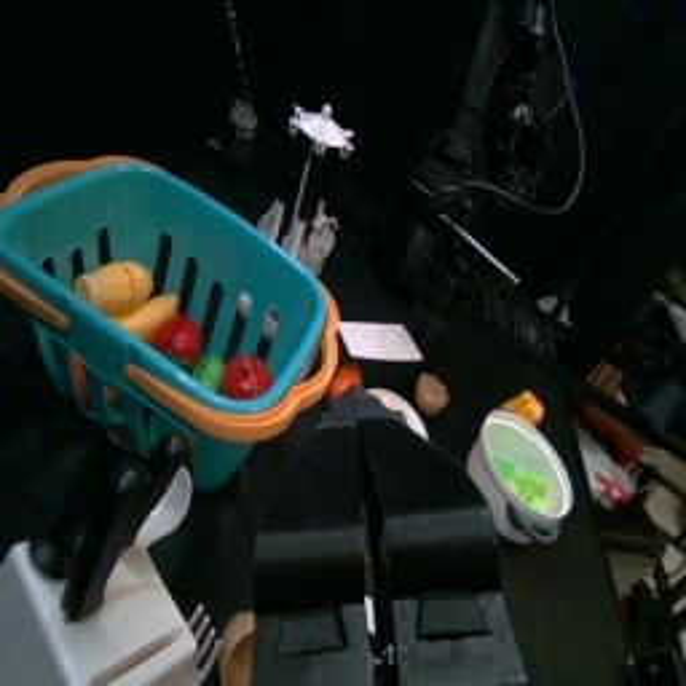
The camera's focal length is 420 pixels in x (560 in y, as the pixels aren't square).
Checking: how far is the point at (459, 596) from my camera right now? 7.1 cm
